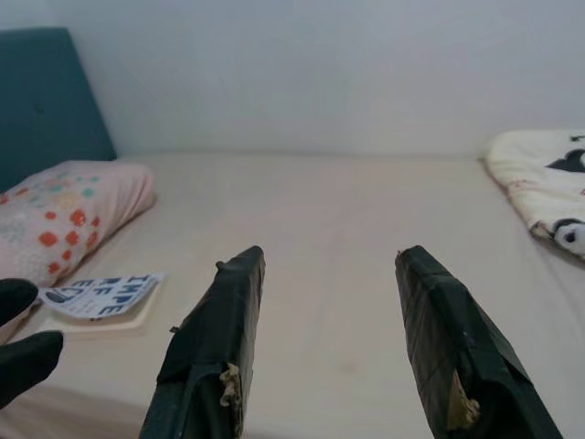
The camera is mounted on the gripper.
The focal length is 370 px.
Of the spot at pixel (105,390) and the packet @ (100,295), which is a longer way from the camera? the packet @ (100,295)
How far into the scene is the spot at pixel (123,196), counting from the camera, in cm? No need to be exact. 89 centimetres
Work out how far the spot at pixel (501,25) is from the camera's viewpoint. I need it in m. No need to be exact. 0.86 metres
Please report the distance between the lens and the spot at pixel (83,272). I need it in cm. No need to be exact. 77 centimetres
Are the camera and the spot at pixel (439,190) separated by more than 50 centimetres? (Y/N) Y
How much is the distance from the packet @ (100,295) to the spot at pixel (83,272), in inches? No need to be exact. 5 inches
